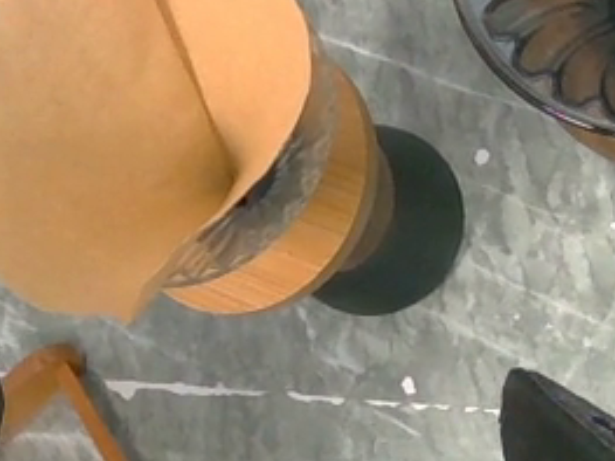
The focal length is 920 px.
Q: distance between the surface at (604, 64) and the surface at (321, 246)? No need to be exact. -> 4 in
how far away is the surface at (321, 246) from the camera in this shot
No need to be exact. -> 12 in
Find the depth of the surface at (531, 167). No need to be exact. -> 17 in
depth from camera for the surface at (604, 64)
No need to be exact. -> 10 in
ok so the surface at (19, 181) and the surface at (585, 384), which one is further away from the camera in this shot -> the surface at (585, 384)
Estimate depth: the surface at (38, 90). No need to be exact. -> 10 in
